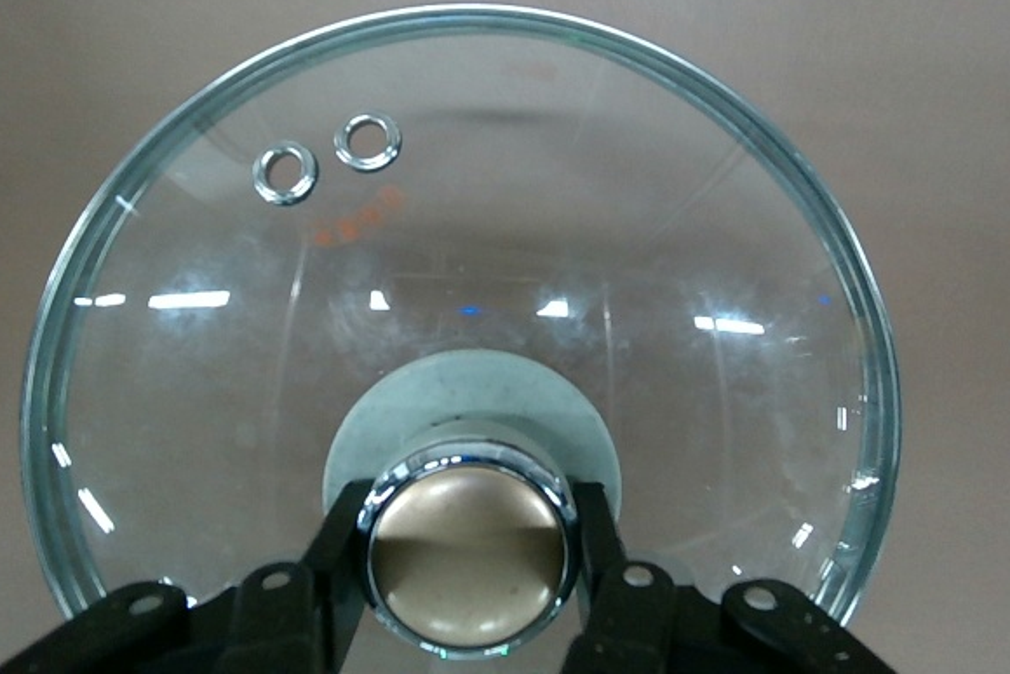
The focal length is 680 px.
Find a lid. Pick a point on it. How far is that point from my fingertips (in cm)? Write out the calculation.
Where the fingertips would meet: pixel (473, 518), depth ≈ 16.4 cm
Lid: pixel (253, 222), depth ≈ 20.6 cm
Ahead = object depth − fingertip depth = 20.6 − 16.4 = 4.2 cm
Right of the fingertips ≈ -7.0 cm
Down from the fingertips ≈ -7.5 cm
Total distance = √(ahead² + right² + down²) = √(4.2² + (-7.0)² + (-7.5)²) = 11.1 cm
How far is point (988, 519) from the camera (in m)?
0.34
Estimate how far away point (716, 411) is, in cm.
24.8
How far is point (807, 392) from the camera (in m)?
0.22
